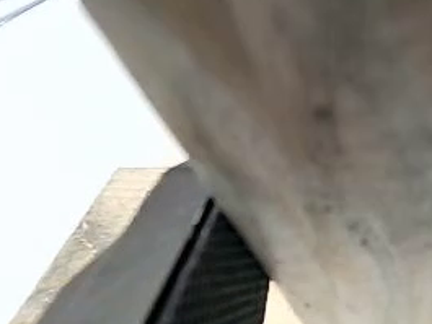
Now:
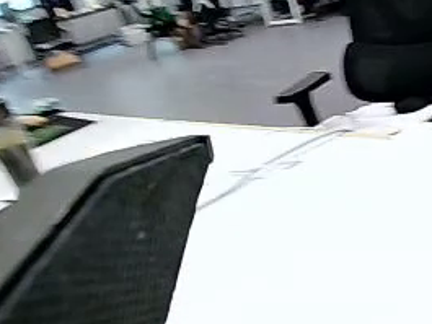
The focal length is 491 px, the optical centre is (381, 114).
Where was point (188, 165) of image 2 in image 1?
on the gripper
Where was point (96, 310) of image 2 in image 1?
on the gripper
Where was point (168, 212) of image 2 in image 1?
on the gripper
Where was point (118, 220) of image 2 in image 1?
on the gripper
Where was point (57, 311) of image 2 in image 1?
on the gripper
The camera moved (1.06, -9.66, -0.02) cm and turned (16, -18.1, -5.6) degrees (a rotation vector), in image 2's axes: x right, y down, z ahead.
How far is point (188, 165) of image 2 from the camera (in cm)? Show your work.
In image 1: it moves with the camera, so can't triangulate
Depth by eye ≈ 9.0 cm
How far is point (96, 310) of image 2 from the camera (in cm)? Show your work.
In image 1: it moves with the camera, so can't triangulate
Depth by eye ≈ 6.4 cm
